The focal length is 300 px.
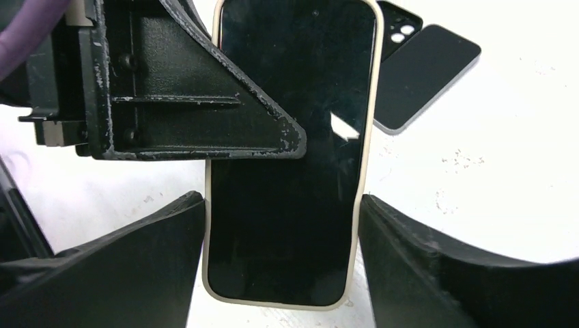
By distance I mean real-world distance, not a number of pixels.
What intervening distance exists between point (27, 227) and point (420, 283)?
417 mm

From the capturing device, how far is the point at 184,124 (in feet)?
0.408

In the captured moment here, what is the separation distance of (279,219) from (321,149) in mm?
39

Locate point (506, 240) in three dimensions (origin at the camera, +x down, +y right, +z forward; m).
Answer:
(0.065, 0.185, 0.247)

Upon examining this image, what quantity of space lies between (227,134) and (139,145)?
0.119ft

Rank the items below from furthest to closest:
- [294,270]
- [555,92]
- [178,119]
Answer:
[555,92] → [294,270] → [178,119]

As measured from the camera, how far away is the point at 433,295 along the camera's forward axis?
2.86 inches

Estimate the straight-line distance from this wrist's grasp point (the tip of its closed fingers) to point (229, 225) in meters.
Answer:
0.028

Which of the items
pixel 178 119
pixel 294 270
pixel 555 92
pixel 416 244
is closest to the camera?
pixel 416 244

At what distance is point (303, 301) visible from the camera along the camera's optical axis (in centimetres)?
14.7

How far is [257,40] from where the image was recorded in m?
0.129

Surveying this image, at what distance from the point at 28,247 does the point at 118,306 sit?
0.348 m

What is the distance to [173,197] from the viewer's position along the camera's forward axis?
31.8 cm

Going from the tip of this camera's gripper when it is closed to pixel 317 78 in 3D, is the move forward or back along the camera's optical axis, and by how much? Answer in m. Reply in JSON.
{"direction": "back", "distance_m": 0.019}

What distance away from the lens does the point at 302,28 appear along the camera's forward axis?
127 millimetres

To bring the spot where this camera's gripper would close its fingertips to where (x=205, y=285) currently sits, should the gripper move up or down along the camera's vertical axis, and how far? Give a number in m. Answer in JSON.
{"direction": "down", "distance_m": 0.043}

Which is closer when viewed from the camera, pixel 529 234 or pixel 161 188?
pixel 529 234

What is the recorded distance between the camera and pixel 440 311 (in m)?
0.069

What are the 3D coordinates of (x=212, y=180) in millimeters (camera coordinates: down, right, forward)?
(8, -35, 139)

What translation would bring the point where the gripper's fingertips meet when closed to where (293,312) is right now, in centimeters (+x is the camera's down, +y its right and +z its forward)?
(10.9, 0.9, 10.2)

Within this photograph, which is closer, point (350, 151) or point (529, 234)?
point (350, 151)

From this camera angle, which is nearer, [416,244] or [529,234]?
[416,244]

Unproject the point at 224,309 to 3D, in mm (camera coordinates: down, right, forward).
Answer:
(130, -55, 262)

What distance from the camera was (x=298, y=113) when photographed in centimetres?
13.3

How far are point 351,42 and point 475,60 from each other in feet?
0.895

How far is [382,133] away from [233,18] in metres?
0.221

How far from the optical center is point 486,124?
294mm
